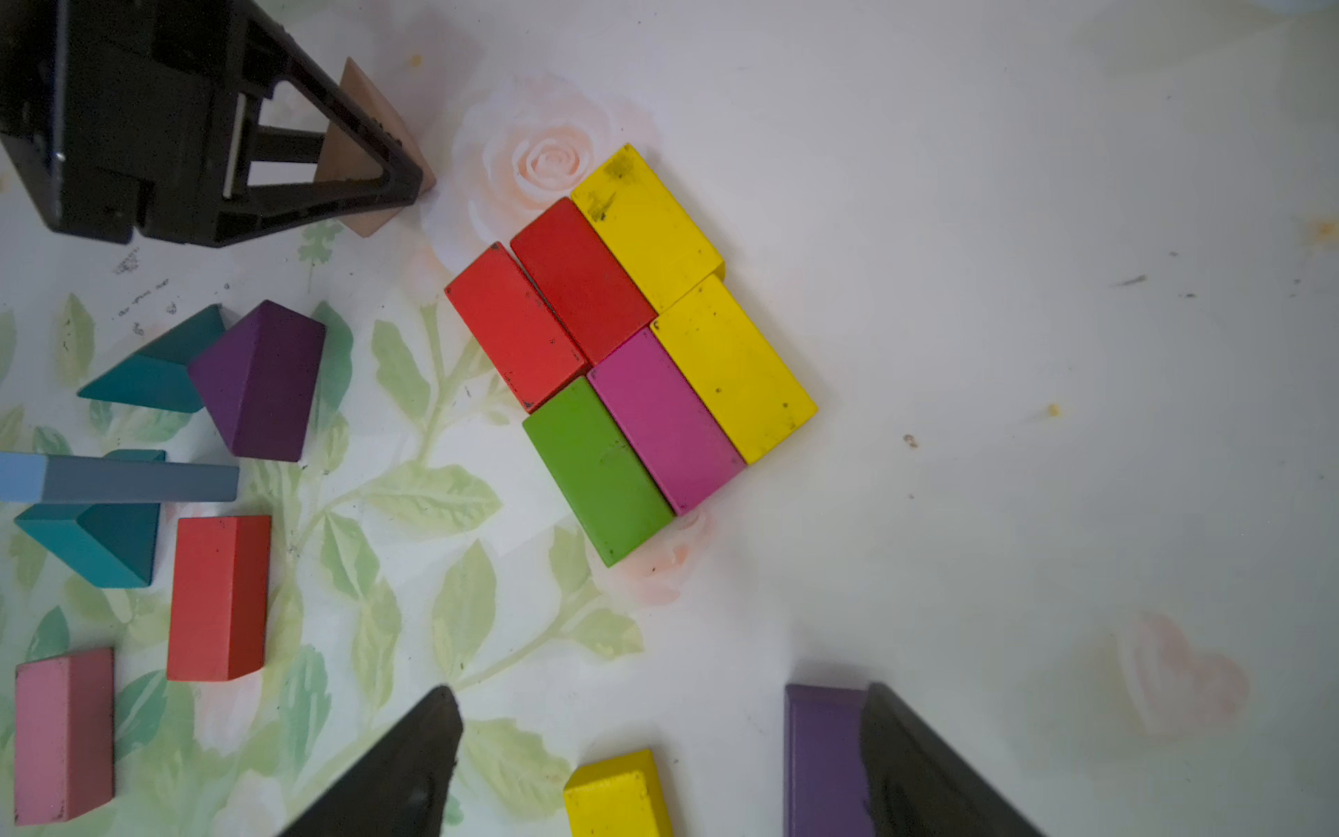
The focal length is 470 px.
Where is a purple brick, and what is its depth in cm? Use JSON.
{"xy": [821, 761], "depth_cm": 14.9}
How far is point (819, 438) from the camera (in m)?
0.174
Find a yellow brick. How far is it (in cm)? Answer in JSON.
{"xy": [616, 794], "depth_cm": 15.7}
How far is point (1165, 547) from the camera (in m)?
0.154
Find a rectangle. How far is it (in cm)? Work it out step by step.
Position in the image: (629, 347)
Endpoints: (614, 352), (714, 492)
Size in the image = sqrt((714 - 614)^2 + (492 - 352)^2) = 172 px
Real size ≈ 6.0 cm
Depth = focal length * real size / size in the image = 470 * 6.0 / 172 = 16.4 cm
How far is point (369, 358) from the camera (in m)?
0.205
